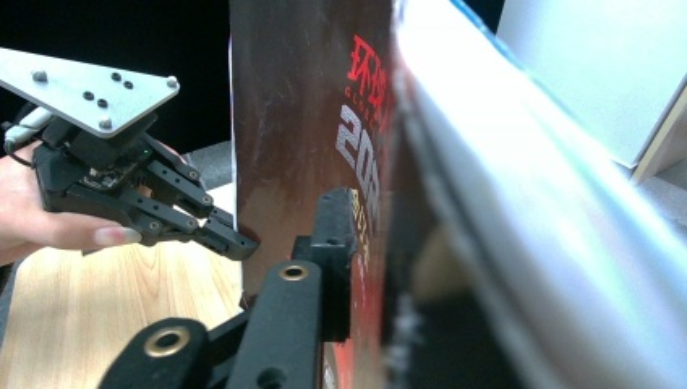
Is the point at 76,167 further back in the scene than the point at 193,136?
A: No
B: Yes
A: No
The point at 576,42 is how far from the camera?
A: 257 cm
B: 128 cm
B: 128 cm
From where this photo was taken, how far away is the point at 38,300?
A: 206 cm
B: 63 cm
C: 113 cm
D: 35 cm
D: 35 cm
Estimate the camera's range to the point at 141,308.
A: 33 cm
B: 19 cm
A: 33 cm
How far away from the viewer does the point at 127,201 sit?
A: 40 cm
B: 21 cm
B: 21 cm
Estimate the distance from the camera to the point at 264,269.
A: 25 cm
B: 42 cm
A: 25 cm
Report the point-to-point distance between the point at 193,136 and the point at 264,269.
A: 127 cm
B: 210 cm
A: 127 cm
